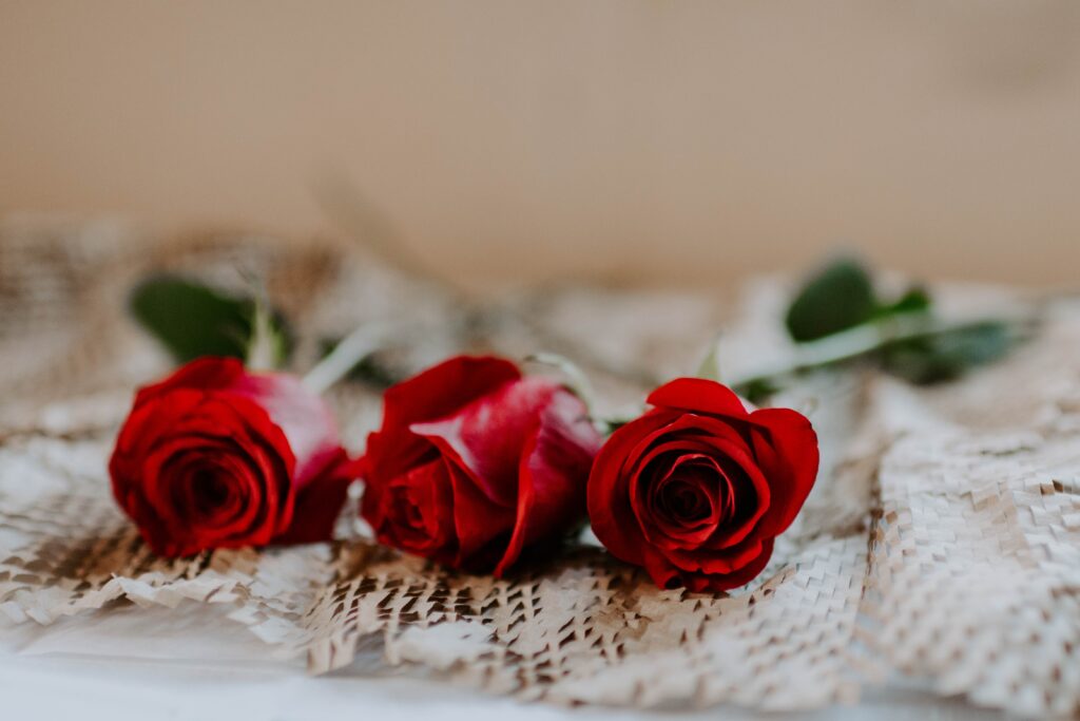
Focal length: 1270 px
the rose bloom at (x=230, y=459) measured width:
2in
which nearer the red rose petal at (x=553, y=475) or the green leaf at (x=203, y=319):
the red rose petal
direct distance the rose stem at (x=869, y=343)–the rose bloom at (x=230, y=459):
9in
